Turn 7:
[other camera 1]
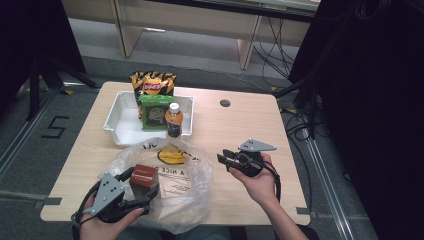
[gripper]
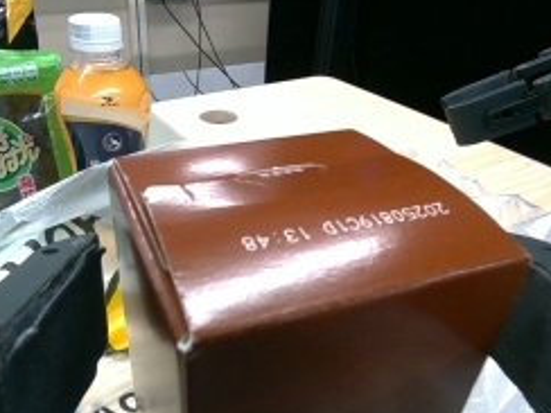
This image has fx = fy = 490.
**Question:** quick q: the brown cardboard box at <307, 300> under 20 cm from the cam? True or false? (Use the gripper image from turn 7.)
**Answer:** true

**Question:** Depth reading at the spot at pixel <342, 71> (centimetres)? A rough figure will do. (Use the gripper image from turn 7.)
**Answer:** around 155 cm

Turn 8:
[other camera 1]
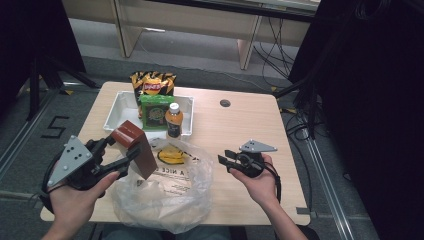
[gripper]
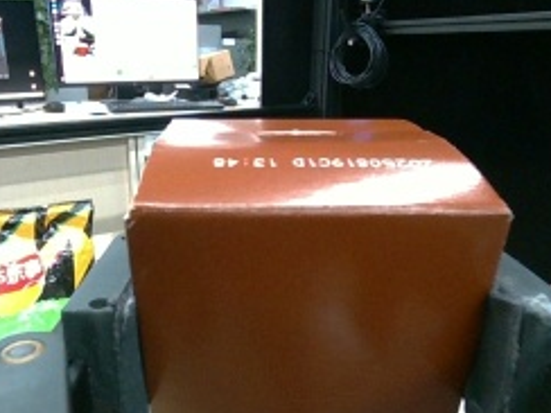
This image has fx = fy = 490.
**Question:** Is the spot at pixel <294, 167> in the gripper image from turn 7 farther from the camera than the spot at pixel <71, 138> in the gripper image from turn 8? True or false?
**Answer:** false

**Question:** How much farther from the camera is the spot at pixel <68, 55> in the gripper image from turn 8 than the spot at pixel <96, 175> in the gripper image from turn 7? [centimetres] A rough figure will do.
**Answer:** 156 cm

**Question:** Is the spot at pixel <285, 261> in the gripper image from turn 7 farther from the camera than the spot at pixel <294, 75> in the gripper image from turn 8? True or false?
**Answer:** false

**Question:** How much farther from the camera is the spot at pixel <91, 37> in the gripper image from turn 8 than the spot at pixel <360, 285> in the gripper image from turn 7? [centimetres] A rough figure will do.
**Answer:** 175 cm

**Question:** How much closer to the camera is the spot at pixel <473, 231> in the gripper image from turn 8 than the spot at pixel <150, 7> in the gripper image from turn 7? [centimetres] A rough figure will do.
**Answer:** 155 cm

